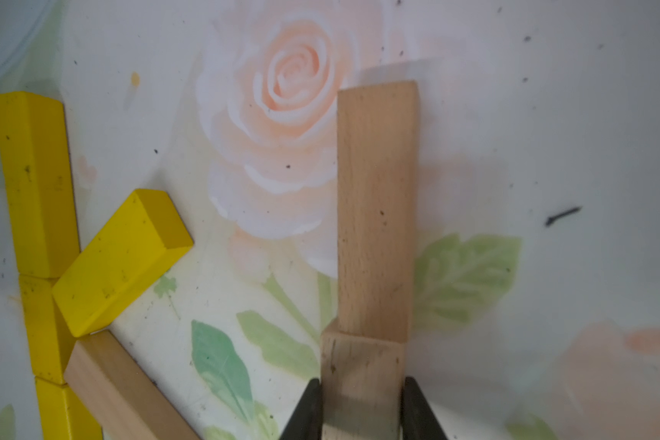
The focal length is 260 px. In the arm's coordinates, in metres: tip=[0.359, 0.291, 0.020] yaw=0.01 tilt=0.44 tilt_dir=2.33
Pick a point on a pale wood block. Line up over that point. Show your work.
Pale wood block: at (362, 374)
Going straight down, the gripper lands at: (362, 387)
Error right in the image ≈ 0.002 m
Error up in the image ≈ 0.011 m
Image right, in the arm's axes = (cos(yaw), sin(yaw)) = (cos(0.01), sin(0.01)) = (1.000, 0.010)
Image up, in the arm's axes = (-sin(yaw), cos(yaw)) = (-0.010, 1.000)
Move = error right × image right + error up × image up = 0.002 × (1.000, 0.010) + 0.011 × (-0.010, 1.000) = (0.002, 0.011) m
New position = tip + move = (0.359, 0.291) + (0.002, 0.011) = (0.361, 0.302) m
Length of the move = √(0.002² + 0.011²) = 0.011 m
Lined up before moving (within 0.02 m)? 0.011 < 0.02, so yes
